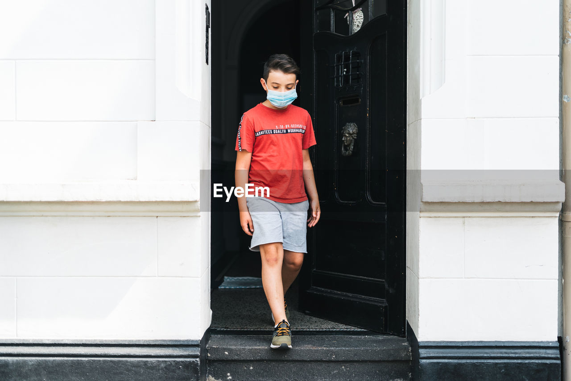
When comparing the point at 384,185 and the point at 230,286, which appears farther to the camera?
the point at 230,286

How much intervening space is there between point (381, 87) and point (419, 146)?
24.6 inches

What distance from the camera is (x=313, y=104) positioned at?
3.62 m

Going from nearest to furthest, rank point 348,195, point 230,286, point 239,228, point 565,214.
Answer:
point 565,214 < point 348,195 < point 230,286 < point 239,228

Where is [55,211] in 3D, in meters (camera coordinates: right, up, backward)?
(-1.38, -0.12, -2.88)

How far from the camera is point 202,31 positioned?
9.72ft

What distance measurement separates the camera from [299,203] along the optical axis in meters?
3.14

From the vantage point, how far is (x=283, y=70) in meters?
2.95

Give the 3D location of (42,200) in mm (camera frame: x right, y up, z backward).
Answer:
(-1429, -60, -2820)

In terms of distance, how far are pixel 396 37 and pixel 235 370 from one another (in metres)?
2.36

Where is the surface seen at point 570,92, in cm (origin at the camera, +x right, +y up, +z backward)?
(173, 59, -291)

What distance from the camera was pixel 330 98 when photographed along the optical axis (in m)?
3.54

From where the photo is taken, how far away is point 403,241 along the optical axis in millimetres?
3146

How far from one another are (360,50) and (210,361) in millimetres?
2293

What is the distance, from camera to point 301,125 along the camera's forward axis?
10.2 feet

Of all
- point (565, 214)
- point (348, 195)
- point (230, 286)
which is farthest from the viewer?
point (230, 286)

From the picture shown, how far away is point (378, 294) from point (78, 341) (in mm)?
1942

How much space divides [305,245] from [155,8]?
1.75 metres

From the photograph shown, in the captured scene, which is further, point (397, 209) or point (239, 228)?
point (239, 228)

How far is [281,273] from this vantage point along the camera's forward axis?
3277 millimetres

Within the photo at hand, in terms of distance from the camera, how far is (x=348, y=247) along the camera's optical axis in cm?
348

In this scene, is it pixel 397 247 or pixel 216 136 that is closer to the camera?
pixel 397 247

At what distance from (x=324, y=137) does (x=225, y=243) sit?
358 centimetres
